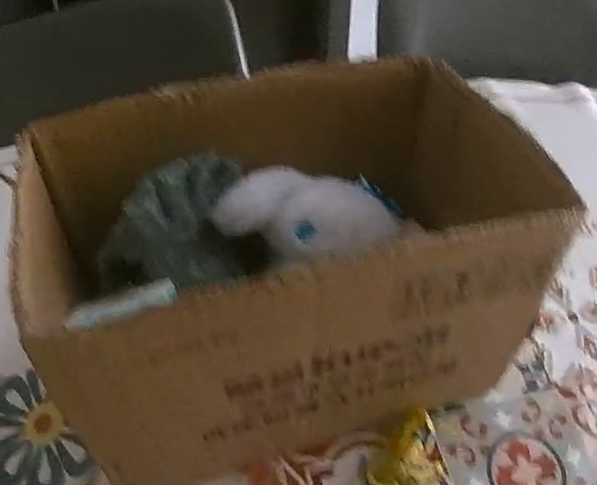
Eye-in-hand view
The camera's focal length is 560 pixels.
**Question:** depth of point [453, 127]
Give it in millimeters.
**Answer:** Looks like 309 mm.

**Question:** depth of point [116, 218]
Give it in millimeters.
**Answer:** Looks like 313 mm.

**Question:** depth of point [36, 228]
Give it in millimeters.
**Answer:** Looks like 232 mm.

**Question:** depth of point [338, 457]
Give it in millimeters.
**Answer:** Looks like 289 mm.

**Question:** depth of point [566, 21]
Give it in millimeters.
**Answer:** Looks like 658 mm.

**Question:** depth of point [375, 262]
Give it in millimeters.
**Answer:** Looks like 192 mm.

